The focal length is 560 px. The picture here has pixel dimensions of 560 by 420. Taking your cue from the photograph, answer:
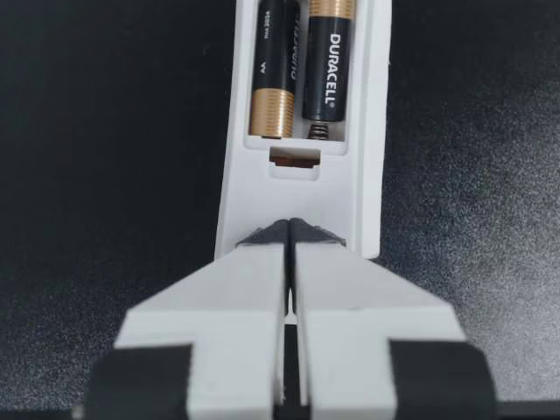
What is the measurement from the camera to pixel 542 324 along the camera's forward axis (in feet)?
0.603

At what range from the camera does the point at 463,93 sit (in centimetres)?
19.0

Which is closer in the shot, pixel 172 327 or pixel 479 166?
pixel 172 327

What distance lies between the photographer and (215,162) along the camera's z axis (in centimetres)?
18.7

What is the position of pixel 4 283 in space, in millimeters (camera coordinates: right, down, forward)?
(-97, 26, 184)

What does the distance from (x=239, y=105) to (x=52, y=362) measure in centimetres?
10.4

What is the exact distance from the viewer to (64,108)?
0.621ft

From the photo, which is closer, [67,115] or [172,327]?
[172,327]

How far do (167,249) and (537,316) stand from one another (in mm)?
124

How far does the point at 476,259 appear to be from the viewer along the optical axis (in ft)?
0.607

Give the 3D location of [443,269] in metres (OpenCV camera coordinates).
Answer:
(0.048, 0.021, 0.185)

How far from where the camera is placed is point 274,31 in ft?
0.523

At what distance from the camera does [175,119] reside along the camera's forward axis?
0.188 metres

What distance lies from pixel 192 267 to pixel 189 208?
0.019 meters

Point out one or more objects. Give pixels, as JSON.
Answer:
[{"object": "remote", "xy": [372, 131]}]

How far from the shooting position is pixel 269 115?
15.8cm
